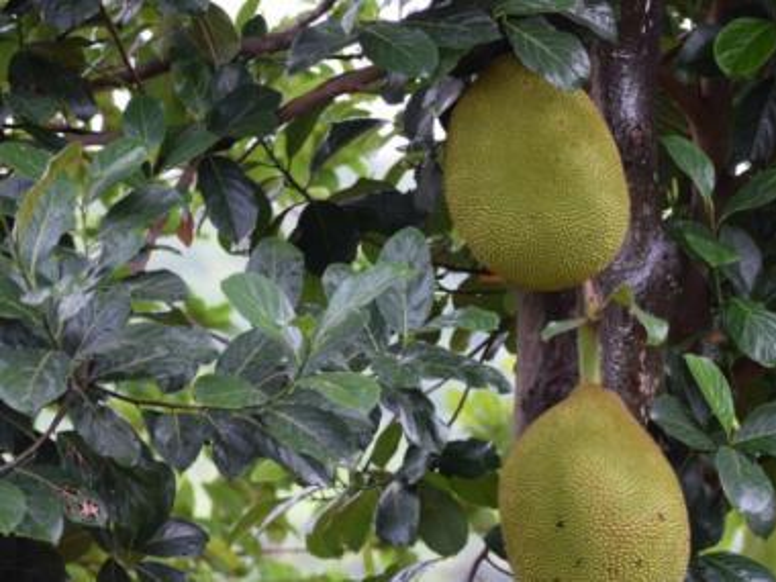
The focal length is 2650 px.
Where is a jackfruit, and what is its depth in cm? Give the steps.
Pixel: (534, 180)
Endpoints: (489, 66), (576, 284)
Apparent size = √((576 − 489)² + (284 − 66)²) = 235 px
Actual size ≈ 31.5 cm
Distance = focal length × actual size / apparent size = 2650 × 31.5 / 235 = 355.2 cm
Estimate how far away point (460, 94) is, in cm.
370.7
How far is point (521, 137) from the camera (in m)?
3.55
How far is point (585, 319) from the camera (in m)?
3.59
